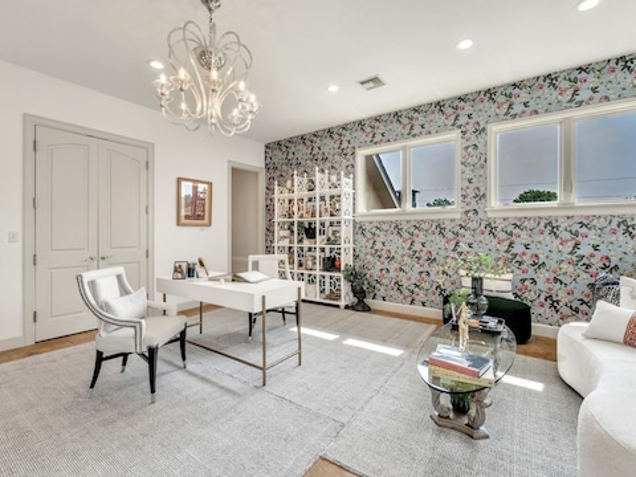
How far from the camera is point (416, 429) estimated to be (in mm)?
1879

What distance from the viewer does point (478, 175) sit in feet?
12.8

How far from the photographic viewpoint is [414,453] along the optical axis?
1683 mm

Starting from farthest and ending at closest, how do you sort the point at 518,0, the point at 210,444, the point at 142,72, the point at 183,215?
the point at 183,215
the point at 142,72
the point at 518,0
the point at 210,444

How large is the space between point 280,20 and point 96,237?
10.5 feet

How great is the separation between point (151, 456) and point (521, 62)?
175 inches

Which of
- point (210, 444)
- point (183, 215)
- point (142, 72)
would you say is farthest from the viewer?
point (183, 215)

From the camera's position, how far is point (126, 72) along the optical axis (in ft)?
10.5

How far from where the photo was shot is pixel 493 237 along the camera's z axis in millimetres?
3820

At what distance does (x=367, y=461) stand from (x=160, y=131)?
451 cm

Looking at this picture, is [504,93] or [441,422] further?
[504,93]

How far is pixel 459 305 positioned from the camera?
2.76 metres

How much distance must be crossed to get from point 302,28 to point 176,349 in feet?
10.4

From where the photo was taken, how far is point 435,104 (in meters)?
4.16

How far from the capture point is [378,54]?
9.82 feet

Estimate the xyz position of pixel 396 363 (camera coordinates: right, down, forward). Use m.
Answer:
(0.70, 1.12, 2.81)

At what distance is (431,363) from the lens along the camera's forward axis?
5.93 feet

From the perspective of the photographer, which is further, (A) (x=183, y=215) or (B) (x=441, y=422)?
(A) (x=183, y=215)

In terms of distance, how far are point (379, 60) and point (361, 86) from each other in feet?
1.86

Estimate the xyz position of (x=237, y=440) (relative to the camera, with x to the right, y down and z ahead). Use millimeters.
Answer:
(-462, 1149, 1760)

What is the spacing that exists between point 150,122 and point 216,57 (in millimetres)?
2514

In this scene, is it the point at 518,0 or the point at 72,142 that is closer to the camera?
the point at 518,0

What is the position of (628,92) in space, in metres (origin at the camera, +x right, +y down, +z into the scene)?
(3.06, -1.45, 3.15)
